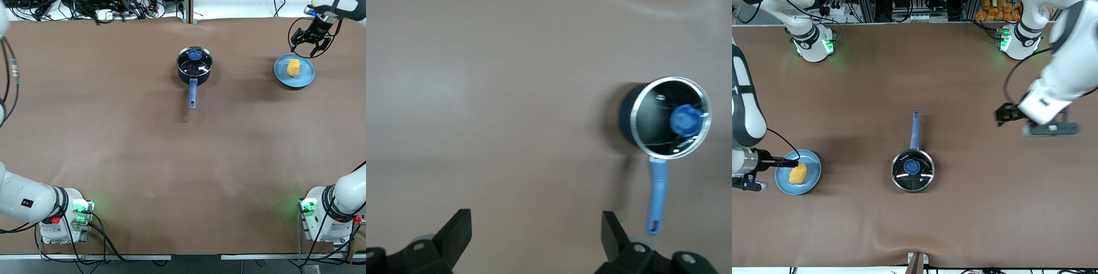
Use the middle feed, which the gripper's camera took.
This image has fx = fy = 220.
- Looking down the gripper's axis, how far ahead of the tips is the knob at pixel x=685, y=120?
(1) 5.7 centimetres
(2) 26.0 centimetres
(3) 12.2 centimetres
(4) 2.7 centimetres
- 2
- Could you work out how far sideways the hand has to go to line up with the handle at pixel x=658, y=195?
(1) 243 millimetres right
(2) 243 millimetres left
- 1
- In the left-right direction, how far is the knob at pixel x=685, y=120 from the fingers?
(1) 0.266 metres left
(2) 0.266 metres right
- 2
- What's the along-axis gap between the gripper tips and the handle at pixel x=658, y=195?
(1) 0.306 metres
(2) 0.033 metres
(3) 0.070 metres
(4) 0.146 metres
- 1
